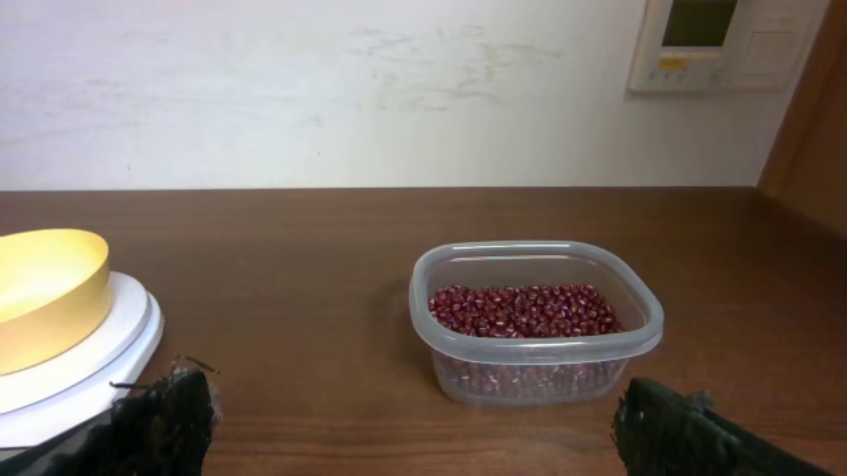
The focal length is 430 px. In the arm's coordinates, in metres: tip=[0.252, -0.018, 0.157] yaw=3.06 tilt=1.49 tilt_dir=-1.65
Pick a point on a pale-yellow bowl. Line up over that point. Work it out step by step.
Pale-yellow bowl: at (54, 259)
Where the gripper would land: below the image
Gap right in the image ≈ -0.282 m
Gap up in the image ≈ 0.210 m
Image right, in the arm's axes = (cos(yaw), sin(yaw)) = (cos(3.06), sin(3.06)) = (-0.997, 0.082)
Image up, in the arm's axes = (-sin(yaw), cos(yaw)) = (-0.082, -0.997)
Move = gap right * image right + gap up * image up = -0.282 * (-0.997, 0.082) + 0.210 * (-0.082, -0.997) = (0.264, -0.232) m
Goal = tip + move = (0.252, -0.018) + (0.264, -0.232) = (0.516, -0.250) m
Length of the move = sqrt(0.264^2 + (-0.232)^2) = 0.351 m
Lined up before the move (within 0.02 m)? 0.351 >= 0.02, so no
